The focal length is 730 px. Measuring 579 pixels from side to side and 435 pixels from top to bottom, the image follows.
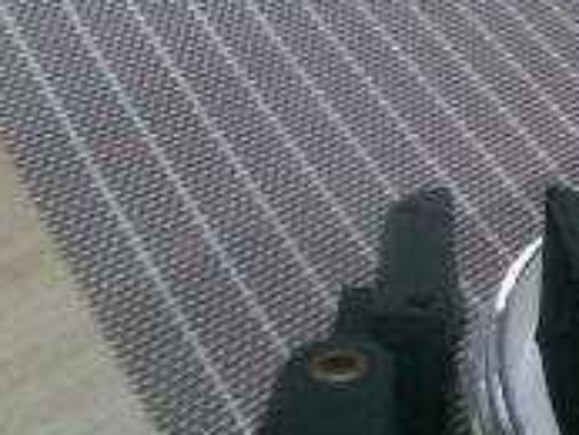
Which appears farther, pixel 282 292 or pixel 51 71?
pixel 51 71

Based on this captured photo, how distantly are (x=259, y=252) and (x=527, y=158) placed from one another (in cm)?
6.7

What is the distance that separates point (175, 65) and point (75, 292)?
0.058 m

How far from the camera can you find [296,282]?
5.74 inches

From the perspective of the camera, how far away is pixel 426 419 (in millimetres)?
73

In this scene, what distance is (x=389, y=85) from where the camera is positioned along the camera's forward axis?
17.3cm

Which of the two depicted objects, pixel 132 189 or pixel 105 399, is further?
pixel 132 189

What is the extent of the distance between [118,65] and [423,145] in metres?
0.070

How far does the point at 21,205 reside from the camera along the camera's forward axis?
0.497 feet

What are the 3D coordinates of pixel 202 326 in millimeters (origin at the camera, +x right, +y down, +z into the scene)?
(-15, 20, 140)

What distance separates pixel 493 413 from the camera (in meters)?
0.099

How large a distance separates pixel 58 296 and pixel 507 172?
96 millimetres

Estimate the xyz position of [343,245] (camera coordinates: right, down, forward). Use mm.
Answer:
(12, 6, 150)

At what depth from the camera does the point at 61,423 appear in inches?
5.15

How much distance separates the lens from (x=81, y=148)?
15.9 cm

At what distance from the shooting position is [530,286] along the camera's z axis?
121mm

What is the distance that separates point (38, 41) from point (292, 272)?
7.9cm

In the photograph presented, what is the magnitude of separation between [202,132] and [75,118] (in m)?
0.026

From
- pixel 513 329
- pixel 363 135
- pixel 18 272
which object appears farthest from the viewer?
pixel 363 135

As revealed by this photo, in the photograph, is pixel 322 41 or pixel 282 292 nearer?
pixel 282 292

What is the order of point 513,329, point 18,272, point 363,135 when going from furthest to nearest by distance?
point 363,135 → point 18,272 → point 513,329

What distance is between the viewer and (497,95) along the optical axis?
0.174m

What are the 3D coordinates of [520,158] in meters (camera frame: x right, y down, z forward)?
(0.054, -0.014, 0.164)
